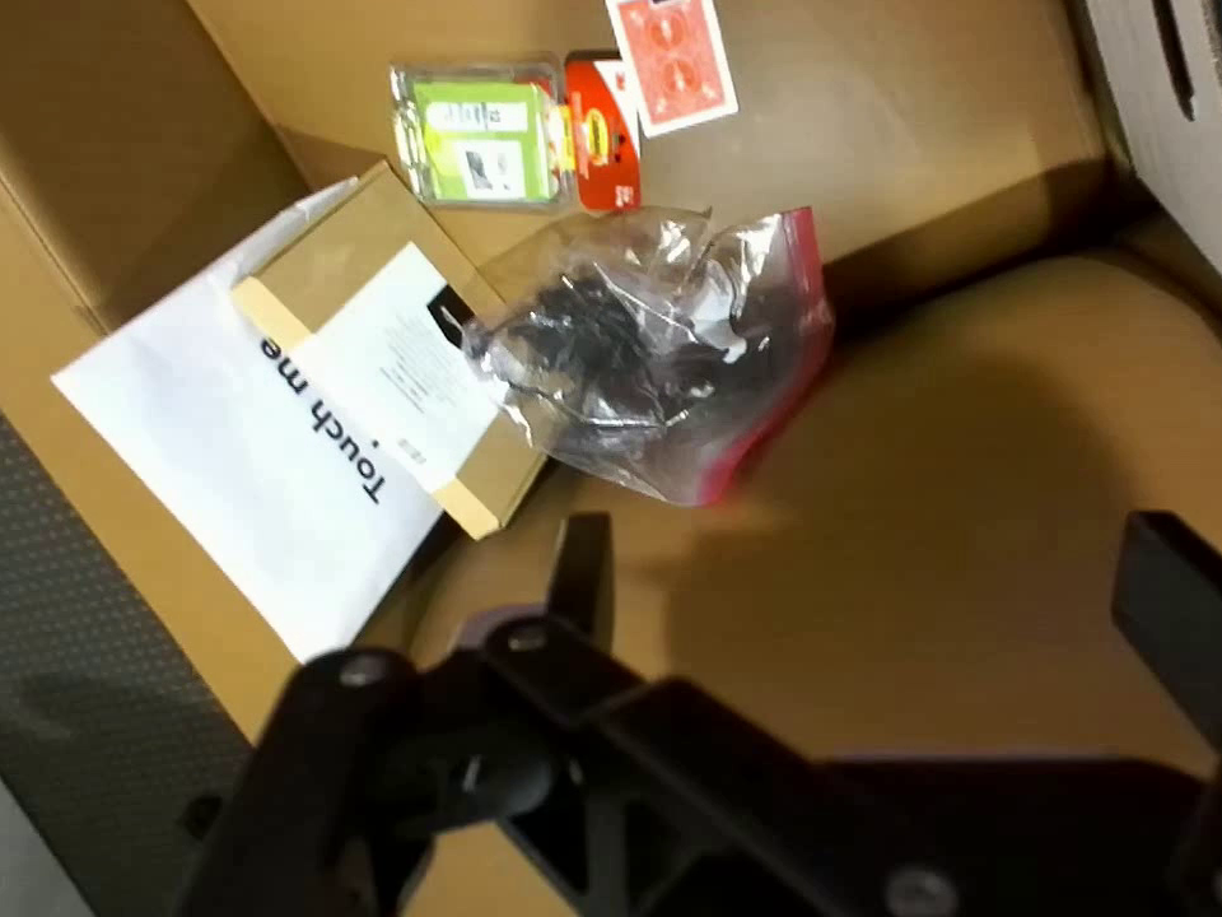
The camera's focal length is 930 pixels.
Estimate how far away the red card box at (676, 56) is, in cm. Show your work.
Real size ≈ 6.7 cm
Opposite edges: (626, 70), (723, 43)
Apparent size = √((723 − 626)² + (70 − 43)²) = 101 px
Depth = focal length × real size / apparent size = 930 × 6.7 / 101 = 61.7 cm
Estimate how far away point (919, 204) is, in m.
0.690
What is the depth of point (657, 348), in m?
0.683
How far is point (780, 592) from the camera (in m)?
0.524
